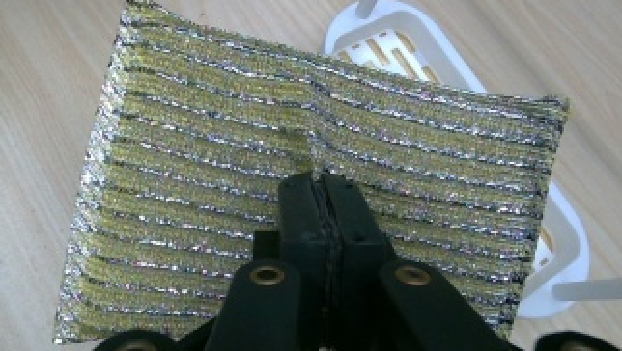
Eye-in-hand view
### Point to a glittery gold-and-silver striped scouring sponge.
(255,155)

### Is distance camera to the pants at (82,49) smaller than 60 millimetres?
pants not found

